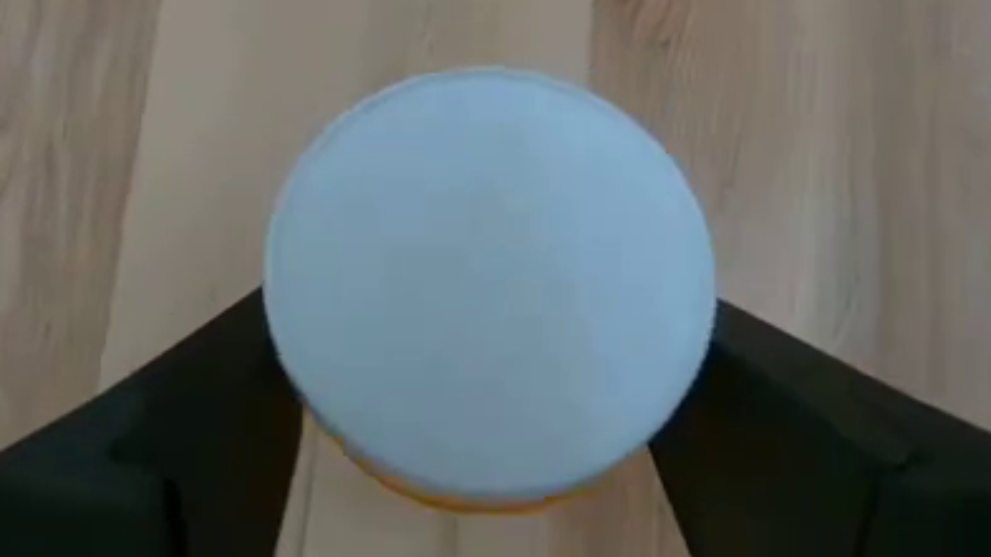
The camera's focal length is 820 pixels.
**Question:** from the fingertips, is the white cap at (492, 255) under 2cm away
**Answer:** No

